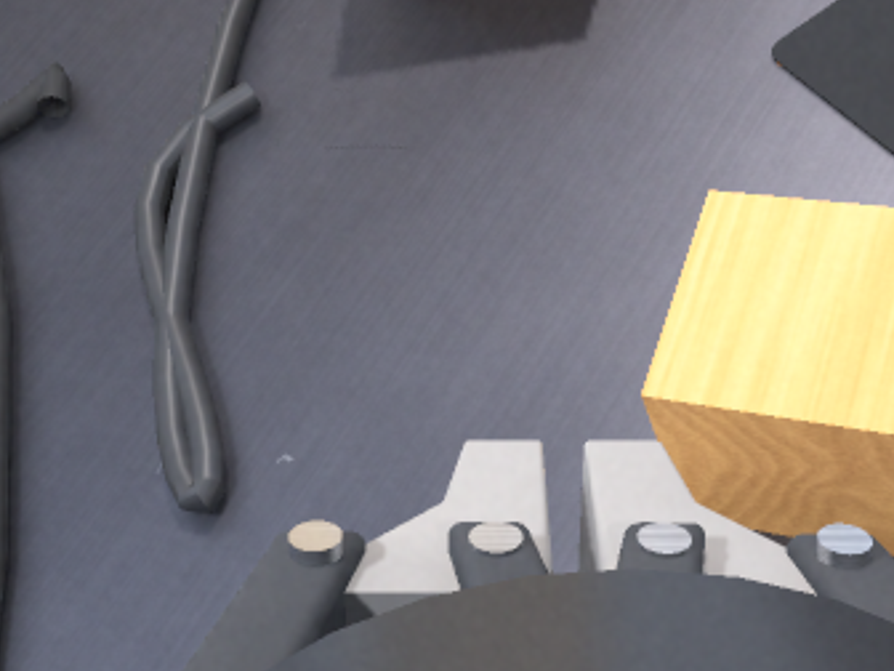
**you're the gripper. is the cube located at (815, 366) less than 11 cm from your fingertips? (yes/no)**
Yes

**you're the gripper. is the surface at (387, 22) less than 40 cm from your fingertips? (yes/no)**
Yes

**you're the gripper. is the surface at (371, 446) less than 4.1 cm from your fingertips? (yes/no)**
No

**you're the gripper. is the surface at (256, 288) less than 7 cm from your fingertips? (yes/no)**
No

